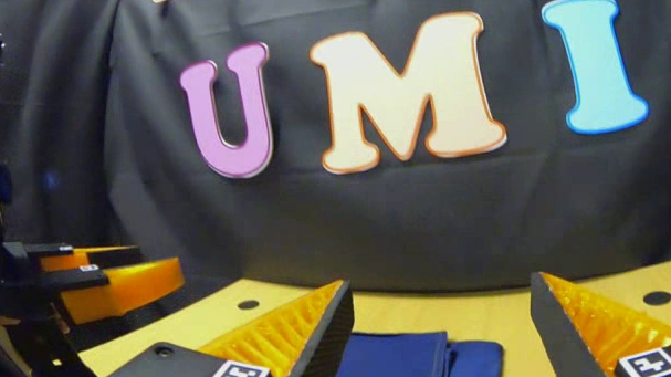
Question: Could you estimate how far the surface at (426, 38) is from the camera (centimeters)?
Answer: About 61.9cm.

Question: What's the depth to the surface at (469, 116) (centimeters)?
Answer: About 61.1cm.

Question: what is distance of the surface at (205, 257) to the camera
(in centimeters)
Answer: About 97.9cm.

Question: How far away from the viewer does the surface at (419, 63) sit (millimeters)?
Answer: About 633mm.

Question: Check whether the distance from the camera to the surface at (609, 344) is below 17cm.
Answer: Yes.

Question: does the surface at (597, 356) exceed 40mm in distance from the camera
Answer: Yes.

